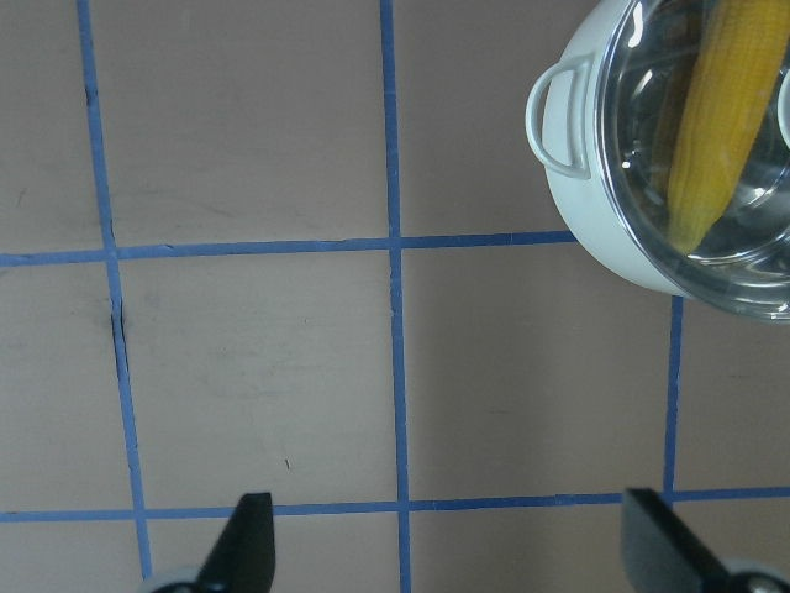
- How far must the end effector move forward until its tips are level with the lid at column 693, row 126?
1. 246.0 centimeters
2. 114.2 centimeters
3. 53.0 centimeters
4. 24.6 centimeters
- 4
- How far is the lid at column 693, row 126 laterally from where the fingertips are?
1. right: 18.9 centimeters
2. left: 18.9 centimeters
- 1
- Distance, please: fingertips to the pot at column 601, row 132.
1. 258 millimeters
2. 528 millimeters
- 1
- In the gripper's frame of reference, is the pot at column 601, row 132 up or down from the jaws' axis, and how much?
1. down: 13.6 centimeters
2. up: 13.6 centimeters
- 2
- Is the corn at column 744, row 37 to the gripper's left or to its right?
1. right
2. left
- 1
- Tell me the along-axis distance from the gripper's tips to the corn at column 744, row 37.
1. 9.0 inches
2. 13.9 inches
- 1
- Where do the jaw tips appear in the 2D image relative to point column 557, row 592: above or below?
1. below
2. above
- 2
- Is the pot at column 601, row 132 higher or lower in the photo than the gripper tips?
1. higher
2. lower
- 1
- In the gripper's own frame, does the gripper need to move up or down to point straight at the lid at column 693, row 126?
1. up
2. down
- 1
